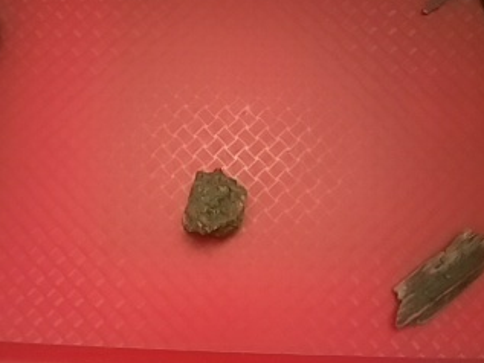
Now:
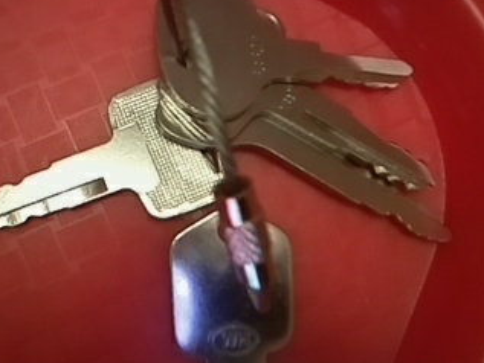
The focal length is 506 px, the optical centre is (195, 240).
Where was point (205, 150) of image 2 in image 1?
out of view
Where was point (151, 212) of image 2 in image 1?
out of view
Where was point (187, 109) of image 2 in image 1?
out of view
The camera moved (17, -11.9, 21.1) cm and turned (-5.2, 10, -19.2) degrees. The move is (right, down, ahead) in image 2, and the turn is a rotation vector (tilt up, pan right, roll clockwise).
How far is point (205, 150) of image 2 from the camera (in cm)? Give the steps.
In image 1: out of view, so can't triangulate
Depth by eye ≈ 9.8 cm
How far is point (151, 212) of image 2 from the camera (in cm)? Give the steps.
In image 1: out of view, so can't triangulate
Depth by eye ≈ 9.9 cm
